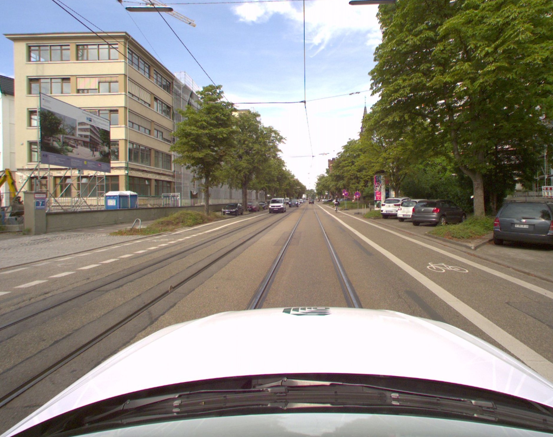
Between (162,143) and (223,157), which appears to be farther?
(162,143)

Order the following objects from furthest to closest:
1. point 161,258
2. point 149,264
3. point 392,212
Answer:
point 392,212 → point 161,258 → point 149,264

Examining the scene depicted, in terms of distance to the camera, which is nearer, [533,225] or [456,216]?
[533,225]

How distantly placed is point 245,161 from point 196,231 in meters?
18.8

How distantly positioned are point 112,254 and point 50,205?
956 cm

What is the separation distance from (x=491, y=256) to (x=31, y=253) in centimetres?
1402

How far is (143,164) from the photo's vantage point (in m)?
44.7

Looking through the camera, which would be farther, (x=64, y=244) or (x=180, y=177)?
(x=180, y=177)

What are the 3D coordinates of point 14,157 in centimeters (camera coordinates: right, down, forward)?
(-3078, -724, 3670)

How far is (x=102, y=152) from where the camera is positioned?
63.6ft

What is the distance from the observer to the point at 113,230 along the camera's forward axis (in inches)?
665

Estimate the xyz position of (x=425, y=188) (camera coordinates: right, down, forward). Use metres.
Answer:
(16.11, -3.15, 29.30)

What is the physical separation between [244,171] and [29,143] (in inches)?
1031

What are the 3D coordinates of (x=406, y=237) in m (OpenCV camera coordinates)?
(5.23, 0.75, 11.13)

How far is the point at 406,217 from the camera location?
17.7m

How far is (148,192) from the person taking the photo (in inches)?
1884

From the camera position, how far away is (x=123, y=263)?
307 inches

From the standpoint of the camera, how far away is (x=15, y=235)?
14423 mm

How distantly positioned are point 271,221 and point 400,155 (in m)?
12.3

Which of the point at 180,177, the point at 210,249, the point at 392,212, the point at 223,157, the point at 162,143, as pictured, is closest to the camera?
the point at 210,249

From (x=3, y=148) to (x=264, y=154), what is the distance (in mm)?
38709

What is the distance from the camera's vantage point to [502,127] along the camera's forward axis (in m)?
12.9

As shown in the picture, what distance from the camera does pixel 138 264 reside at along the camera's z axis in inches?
298
